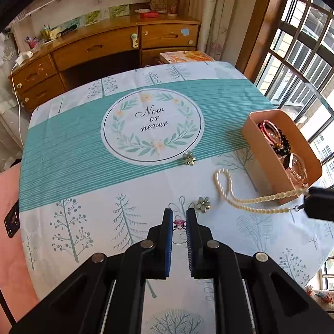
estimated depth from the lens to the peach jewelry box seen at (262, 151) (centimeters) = 24.7
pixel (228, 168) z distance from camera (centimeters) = 25.4
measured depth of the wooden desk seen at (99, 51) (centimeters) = 63.7
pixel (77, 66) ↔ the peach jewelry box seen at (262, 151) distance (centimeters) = 99.8
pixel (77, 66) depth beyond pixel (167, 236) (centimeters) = 59.5
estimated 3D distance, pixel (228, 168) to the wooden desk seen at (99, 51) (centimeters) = 88.2
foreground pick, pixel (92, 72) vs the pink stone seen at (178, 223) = pink stone seen at (178, 223)
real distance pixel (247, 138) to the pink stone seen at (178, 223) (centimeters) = 20.7
